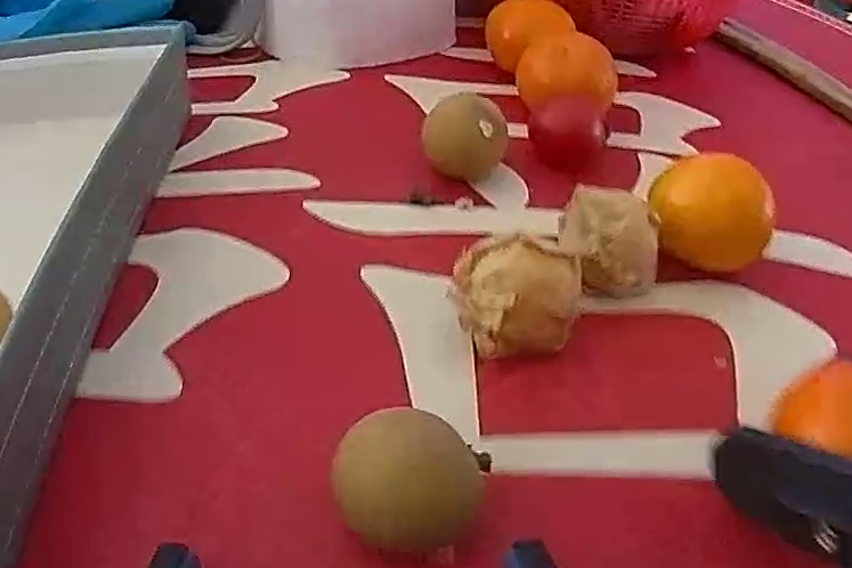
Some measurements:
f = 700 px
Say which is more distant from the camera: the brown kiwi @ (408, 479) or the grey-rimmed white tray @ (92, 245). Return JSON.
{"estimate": "grey-rimmed white tray"}
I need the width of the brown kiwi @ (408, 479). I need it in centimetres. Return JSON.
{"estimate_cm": 2.7}
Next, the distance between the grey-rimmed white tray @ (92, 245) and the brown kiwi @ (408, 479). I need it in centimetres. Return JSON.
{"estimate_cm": 9.6}
